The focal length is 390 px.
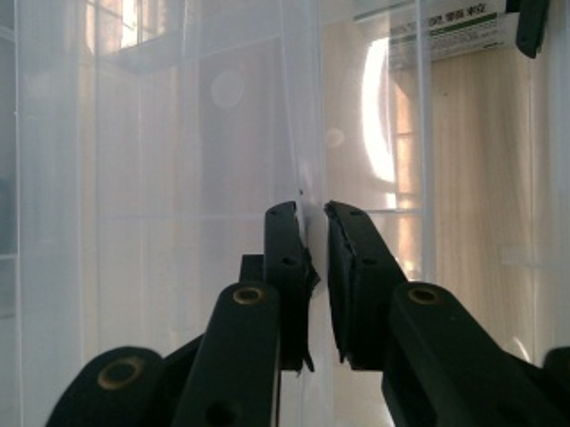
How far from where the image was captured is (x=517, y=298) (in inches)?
9.18

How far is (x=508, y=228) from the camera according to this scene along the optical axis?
0.235m

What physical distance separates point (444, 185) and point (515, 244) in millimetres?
54

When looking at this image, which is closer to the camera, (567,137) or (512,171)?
(567,137)

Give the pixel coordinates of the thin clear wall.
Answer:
[305,191]

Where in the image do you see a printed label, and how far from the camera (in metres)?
(446,34), 0.215 metres

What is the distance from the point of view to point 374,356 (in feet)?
0.267

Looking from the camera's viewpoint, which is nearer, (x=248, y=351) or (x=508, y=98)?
(x=248, y=351)

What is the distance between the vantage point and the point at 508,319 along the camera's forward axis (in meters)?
0.236

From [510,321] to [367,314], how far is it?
200 millimetres

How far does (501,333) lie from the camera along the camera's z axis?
237 millimetres

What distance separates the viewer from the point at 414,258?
25.5cm

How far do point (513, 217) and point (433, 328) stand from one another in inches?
8.09

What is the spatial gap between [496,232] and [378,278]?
19.4 centimetres

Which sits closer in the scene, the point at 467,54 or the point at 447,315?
the point at 447,315

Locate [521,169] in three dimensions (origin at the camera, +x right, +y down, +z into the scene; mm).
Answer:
(140, -26, 232)

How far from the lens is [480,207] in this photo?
0.243 m

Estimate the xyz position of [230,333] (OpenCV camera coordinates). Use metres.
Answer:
(-0.009, 0.020, 0.063)

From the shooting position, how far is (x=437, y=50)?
23.6 centimetres
